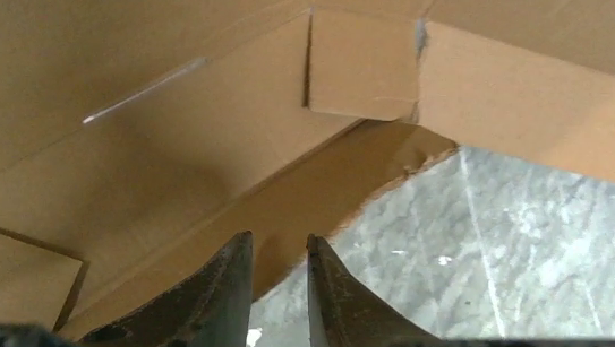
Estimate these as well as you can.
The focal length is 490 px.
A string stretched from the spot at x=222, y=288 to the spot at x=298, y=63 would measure sixteen centimetres.
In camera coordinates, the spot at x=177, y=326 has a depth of eight centimetres.
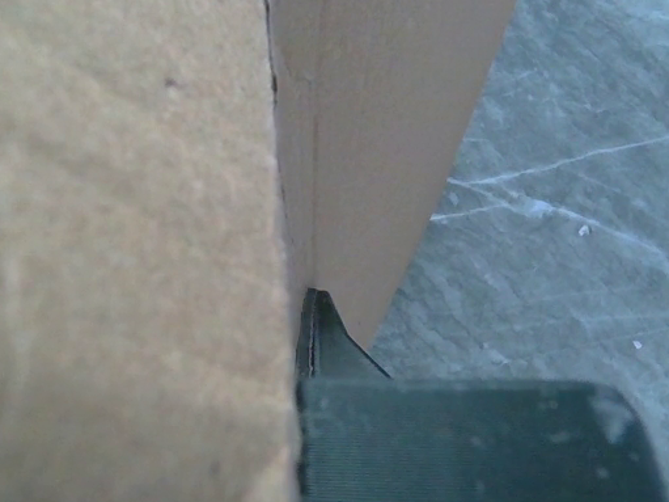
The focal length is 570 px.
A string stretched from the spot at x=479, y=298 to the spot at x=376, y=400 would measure thirty-three centimetres.
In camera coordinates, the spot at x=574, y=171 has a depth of thirty-eight centimetres.
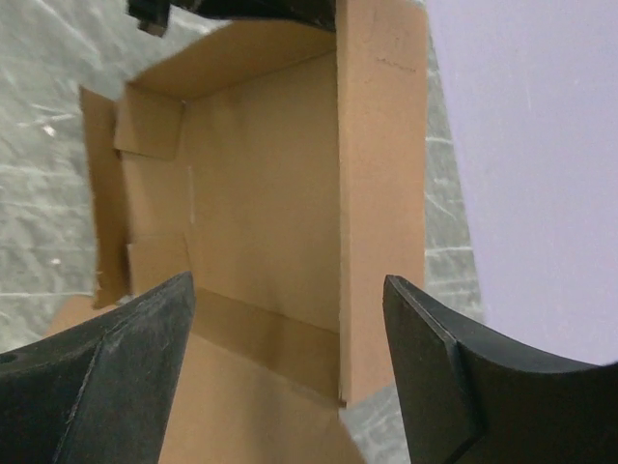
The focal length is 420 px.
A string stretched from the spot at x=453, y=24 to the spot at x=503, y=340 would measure fifty-two centimetres.
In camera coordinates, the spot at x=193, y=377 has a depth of twenty-six centimetres.
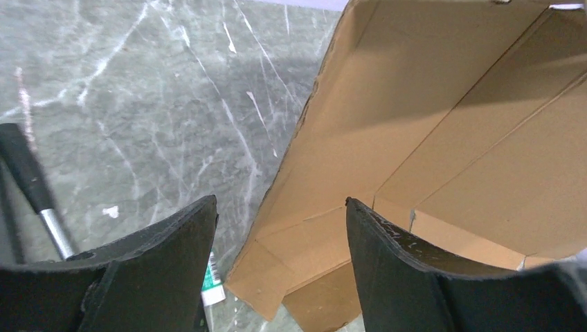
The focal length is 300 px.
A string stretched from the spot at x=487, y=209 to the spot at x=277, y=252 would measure twenty-six centimetres.
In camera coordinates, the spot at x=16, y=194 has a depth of twenty-three centimetres.
